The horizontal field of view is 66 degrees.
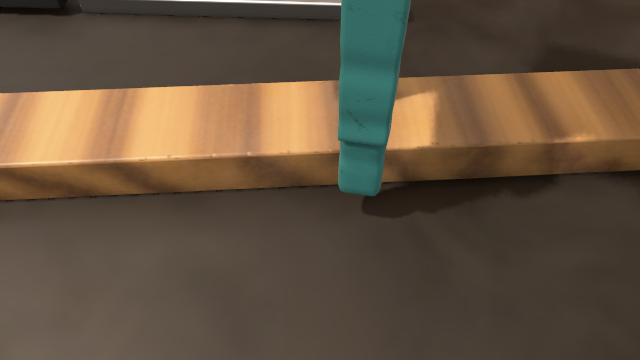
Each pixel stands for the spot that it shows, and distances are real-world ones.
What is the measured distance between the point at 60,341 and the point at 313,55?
206 mm

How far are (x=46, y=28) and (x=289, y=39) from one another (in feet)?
0.53

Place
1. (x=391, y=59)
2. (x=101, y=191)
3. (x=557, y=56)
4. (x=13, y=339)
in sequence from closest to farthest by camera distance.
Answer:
(x=391, y=59), (x=13, y=339), (x=101, y=191), (x=557, y=56)

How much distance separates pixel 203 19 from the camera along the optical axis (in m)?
0.33

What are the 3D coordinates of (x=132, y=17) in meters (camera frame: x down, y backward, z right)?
(-0.110, -0.333, -0.127)

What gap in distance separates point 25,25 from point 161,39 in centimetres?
9.5

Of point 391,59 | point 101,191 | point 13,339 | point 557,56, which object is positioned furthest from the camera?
point 557,56

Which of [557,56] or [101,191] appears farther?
[557,56]

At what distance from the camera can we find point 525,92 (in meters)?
0.25

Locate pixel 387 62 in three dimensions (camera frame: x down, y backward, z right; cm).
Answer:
(-3.5, -14.5, 2.0)

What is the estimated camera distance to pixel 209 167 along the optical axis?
0.23 meters

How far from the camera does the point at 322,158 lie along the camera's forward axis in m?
0.23

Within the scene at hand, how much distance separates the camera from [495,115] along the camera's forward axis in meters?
0.24

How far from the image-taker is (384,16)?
13.3cm

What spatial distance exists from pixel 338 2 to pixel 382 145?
0.589ft

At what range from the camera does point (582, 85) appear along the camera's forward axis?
0.821 ft

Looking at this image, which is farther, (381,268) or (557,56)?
(557,56)

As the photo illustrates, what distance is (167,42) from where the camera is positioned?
315 mm

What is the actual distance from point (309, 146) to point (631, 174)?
6.43 inches

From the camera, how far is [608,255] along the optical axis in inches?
8.56

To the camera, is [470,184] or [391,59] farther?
[470,184]

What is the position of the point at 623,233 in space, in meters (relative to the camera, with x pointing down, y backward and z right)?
(0.024, -0.225, 0.139)

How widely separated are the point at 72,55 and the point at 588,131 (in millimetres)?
295
